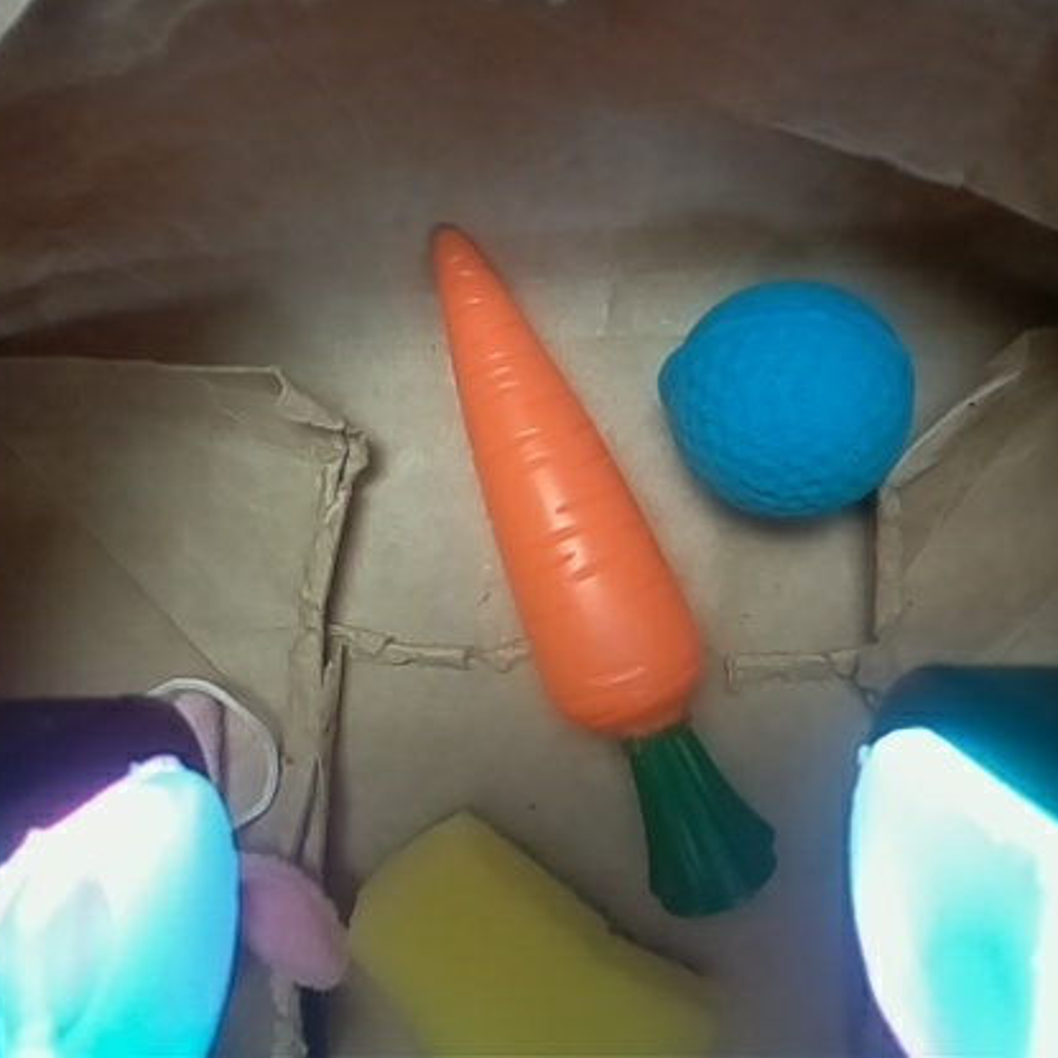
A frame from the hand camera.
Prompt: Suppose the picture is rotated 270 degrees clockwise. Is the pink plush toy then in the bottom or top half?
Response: Bottom.

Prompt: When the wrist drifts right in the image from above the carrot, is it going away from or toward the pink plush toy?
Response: Away from.

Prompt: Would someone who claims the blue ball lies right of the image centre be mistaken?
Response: No.

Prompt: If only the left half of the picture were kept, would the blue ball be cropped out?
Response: Yes.

